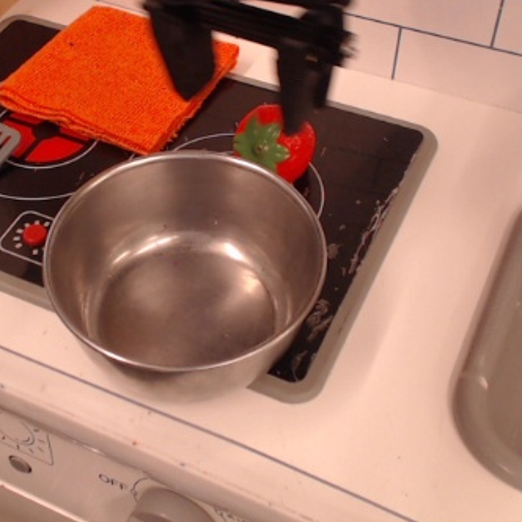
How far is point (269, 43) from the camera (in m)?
0.389
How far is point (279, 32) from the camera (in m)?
0.382
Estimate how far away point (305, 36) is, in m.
0.368
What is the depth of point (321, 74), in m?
0.402
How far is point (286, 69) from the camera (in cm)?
37.9
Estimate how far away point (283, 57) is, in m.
0.375
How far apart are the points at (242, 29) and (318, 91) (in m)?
0.043
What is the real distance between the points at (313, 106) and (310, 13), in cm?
4.9
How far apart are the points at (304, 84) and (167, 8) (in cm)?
7.0
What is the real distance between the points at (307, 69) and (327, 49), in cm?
1.1
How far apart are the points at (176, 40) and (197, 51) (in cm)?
1.8
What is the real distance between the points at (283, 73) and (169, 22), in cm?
5.8
